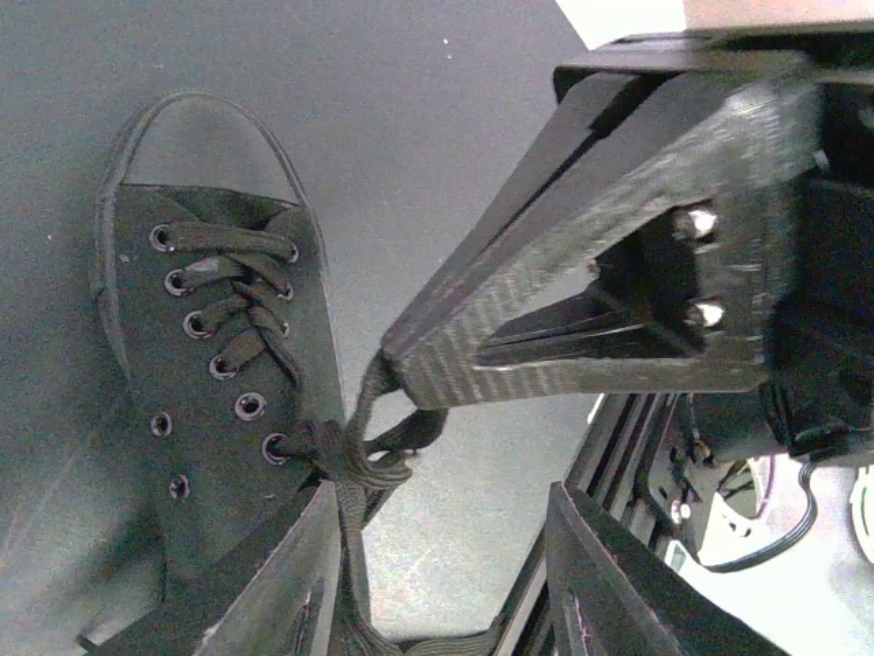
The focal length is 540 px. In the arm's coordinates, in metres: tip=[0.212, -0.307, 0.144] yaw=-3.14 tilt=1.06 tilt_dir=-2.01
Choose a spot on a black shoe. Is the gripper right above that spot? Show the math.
Black shoe: pixel (205, 356)
Spot straight below the gripper: (214, 554)
Error right in the picture ≈ -0.027 m
Error up in the picture ≈ 0.056 m
Picture right, in the arm's axes = (cos(yaw), sin(yaw)) = (cos(-3.14), sin(-3.14)) = (-1.000, -0.002)
Picture up, in the arm's axes = (-sin(yaw), cos(yaw)) = (0.002, -1.000)
Move = error right × picture right + error up × picture up = -0.027 × (-1.000, -0.002) + 0.056 × (0.002, -1.000) = (0.027, -0.056) m
Goal = tip + move = (0.212, -0.307) + (0.027, -0.056) = (0.239, -0.363) m
Length of the move = √(0.027² + (-0.056)²) = 0.062 m
Lined up (within 0.02 m)? 0.062 ≥ 0.02, so no
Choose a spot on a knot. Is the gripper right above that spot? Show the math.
Knot: pixel (327, 453)
Spot straight below the gripper: (214, 554)
Error right in the picture ≈ 0.008 m
Error up in the picture ≈ 0.026 m
Picture right, in the arm's axes = (cos(yaw), sin(yaw)) = (cos(-3.14), sin(-3.14)) = (-1.000, -0.002)
Picture up, in the arm's axes = (-sin(yaw), cos(yaw)) = (0.002, -1.000)
Move = error right × picture right + error up × picture up = 0.008 × (-1.000, -0.002) + 0.026 × (0.002, -1.000) = (-0.008, -0.026) m
Goal = tip + move = (0.212, -0.307) + (-0.008, -0.026) = (0.204, -0.333) m
Length of the move = √((-0.008)² + (-0.026)²) = 0.027 m
Lined up (within 0.02 m)? 0.027 ≥ 0.02, so no
